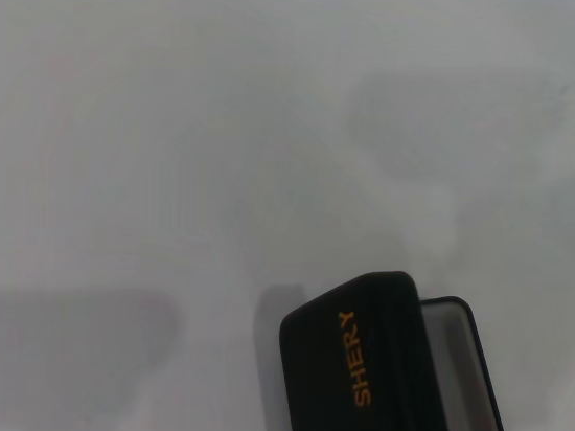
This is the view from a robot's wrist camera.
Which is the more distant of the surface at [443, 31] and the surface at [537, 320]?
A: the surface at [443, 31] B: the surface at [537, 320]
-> A
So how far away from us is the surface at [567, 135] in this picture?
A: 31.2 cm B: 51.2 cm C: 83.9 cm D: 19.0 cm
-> A
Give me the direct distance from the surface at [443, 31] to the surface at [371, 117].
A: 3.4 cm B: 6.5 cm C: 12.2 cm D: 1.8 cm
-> B
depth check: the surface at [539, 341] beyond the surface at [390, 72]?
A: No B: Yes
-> A
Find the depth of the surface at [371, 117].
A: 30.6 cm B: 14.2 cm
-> A
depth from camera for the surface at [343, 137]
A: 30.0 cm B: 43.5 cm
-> A
